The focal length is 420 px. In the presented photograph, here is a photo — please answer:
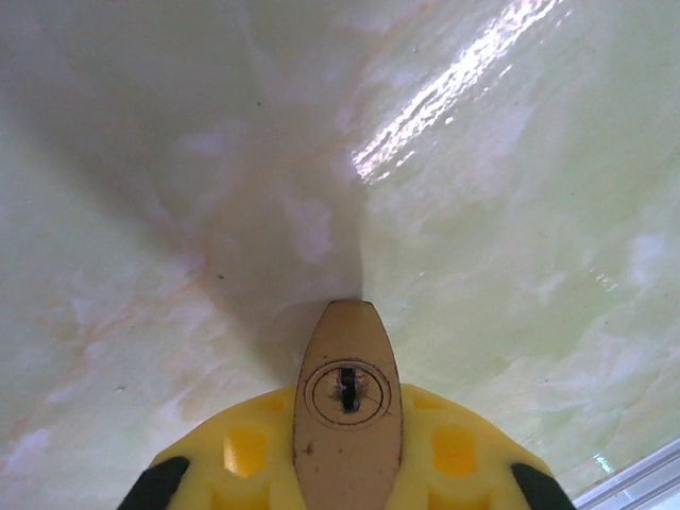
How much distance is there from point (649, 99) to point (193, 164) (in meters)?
0.084

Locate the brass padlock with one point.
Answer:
(347, 409)

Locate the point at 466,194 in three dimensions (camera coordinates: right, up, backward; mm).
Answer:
(25, 12, -82)

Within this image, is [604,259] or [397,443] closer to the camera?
[397,443]

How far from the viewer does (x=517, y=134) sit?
0.252 feet

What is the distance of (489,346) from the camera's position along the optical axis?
10.9 centimetres

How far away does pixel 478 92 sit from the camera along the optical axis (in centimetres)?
7.1

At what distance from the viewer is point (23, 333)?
0.254ft

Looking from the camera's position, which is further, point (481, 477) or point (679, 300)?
point (679, 300)

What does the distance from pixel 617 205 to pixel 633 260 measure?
0.021 m

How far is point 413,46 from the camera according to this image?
0.064 meters

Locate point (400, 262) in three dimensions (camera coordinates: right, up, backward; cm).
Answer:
(1.3, -0.2, -8.7)

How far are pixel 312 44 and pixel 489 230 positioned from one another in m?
0.051

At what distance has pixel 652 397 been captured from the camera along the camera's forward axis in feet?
0.476

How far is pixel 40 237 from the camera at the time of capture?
0.224 feet

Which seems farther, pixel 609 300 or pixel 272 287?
pixel 609 300

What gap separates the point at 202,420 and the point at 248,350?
0.025 metres

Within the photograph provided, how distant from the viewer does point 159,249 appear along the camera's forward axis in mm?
74
